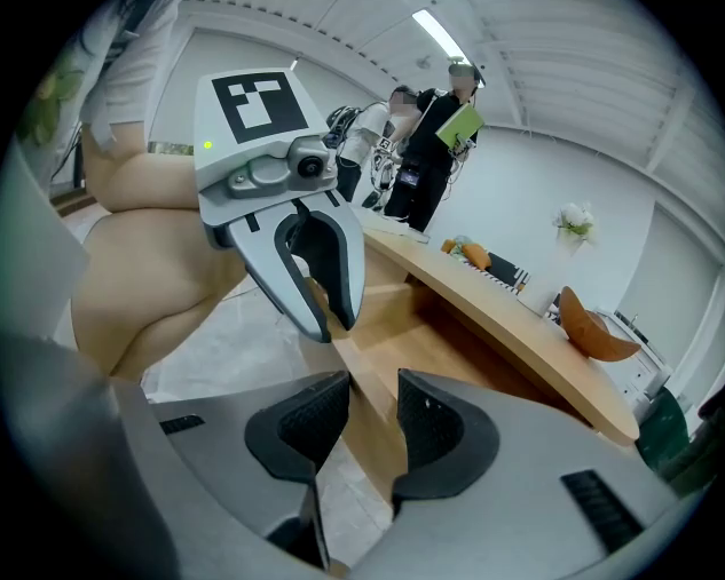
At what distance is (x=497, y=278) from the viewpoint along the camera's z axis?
1.811 meters

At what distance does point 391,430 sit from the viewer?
0.307 ft

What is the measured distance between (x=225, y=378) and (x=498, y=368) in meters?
0.652

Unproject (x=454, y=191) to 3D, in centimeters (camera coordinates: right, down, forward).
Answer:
(147.0, -160.9, 236.1)

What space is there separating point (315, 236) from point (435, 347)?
235 millimetres

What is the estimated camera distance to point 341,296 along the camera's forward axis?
0.421 feet

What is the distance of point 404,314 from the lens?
303 mm

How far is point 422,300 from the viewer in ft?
1.034

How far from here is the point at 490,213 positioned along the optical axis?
197.3 cm

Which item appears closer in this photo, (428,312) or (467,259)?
(428,312)

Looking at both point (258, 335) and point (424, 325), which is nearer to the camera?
point (424, 325)

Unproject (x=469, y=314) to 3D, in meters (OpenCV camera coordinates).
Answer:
(0.128, 0.029, 0.187)

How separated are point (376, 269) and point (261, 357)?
459mm

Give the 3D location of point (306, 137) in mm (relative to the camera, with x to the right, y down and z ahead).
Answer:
(-40, -104, 93)

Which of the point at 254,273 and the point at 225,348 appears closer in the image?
the point at 254,273

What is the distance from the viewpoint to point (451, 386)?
0.261 feet

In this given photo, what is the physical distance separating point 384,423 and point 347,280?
4.04 inches

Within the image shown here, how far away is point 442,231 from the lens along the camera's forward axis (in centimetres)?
257.7

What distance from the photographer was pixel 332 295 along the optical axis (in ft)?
0.465

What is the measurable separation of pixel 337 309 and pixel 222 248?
11.0cm

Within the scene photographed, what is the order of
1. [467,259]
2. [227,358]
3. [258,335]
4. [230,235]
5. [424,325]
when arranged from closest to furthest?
[230,235] → [424,325] → [227,358] → [258,335] → [467,259]

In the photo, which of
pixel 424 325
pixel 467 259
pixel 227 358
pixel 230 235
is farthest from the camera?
pixel 467 259

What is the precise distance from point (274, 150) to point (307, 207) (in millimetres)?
46
